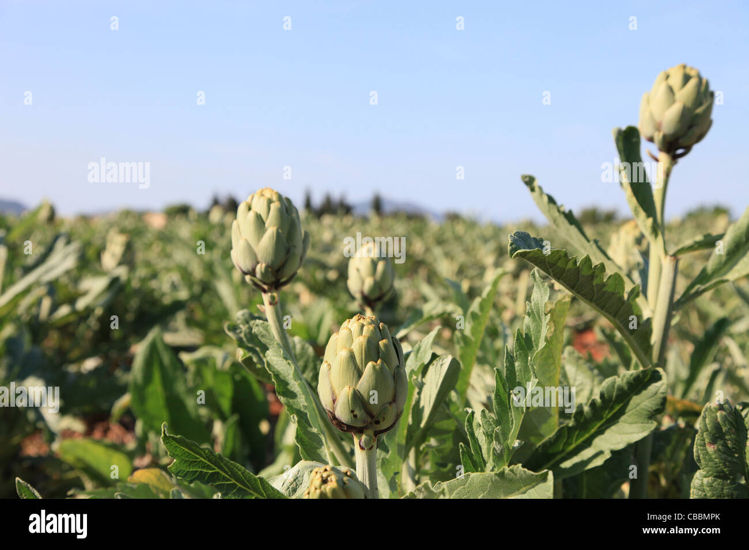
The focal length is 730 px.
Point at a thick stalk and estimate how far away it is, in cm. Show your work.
Position in the image: (658, 361)
Edge pixels: (638, 496), (672, 256)
Size in pixels = sqrt((672 - 638)^2 + (496 - 256)^2) = 242 px
Real size: about 26.2 cm
Distance = focal length * real size / size in pixels = 730 * 26.2 / 242 = 79.0 cm
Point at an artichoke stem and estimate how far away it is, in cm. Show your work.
Position in the image: (288, 350)
Edge pixels: (263, 293), (345, 465)
Size in pixels = sqrt((345 - 263)^2 + (465 - 293)^2) = 191 px
Real size: about 19.9 cm
Distance = focal length * real size / size in pixels = 730 * 19.9 / 191 = 76.1 cm
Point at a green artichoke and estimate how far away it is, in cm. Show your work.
Position in the image: (362, 378)
Edge pixels: (362, 315), (364, 432)
Size in pixels = sqrt((364 - 362)^2 + (432 - 315)^2) = 117 px
Real size: about 9.6 cm
Distance = focal length * real size / size in pixels = 730 * 9.6 / 117 = 59.9 cm
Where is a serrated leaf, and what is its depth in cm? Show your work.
Position in the image: (492, 485)
Edge pixels: (407, 497), (552, 482)
Size in pixels = sqrt((552 - 407)^2 + (497 - 482)^2) = 146 px
Real size: about 12.3 cm
Distance = focal length * real size / size in pixels = 730 * 12.3 / 146 = 61.5 cm
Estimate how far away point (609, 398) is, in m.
0.662
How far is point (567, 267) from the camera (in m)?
0.661
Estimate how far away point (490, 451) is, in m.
0.647
